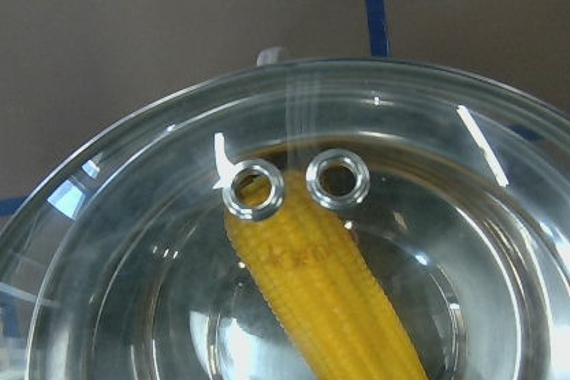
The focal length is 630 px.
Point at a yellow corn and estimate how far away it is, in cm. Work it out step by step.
Pixel: (302, 259)
Endpoints: (292, 341), (381, 287)
Span in pixels = √((381 - 292)² + (341 - 287)²) = 104 px
True span ≈ 4.6 cm
Distance = focal length · true span / span in pixels = 630 · 4.6 / 104 = 27.9 cm
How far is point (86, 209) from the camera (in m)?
0.215
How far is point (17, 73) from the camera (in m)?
0.362
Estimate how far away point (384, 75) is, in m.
0.202
